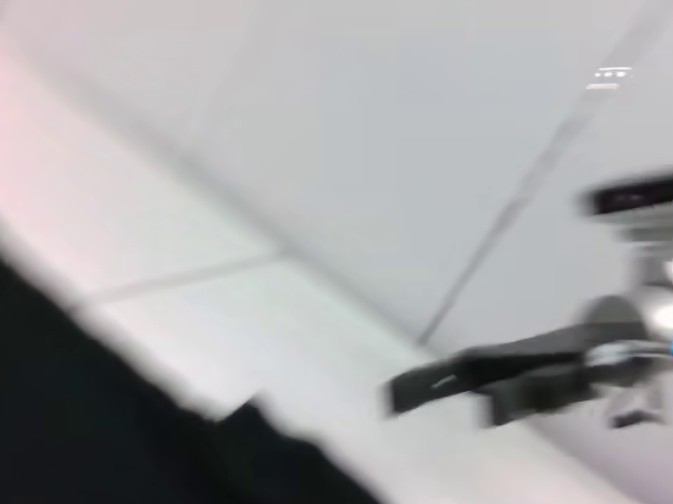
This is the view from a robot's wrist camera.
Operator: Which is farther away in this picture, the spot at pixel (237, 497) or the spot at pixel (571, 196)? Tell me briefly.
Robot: The spot at pixel (571, 196) is deeper.
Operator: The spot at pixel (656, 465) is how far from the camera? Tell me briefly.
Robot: I'd say 803 mm.
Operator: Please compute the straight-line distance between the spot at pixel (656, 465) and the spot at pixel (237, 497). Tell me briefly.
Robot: That's roughly 518 mm.
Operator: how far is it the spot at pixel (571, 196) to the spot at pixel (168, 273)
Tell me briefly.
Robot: Around 431 mm, point to point.
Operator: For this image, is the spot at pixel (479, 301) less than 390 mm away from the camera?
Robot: no
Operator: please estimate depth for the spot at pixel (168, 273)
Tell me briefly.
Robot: About 770 mm from the camera.
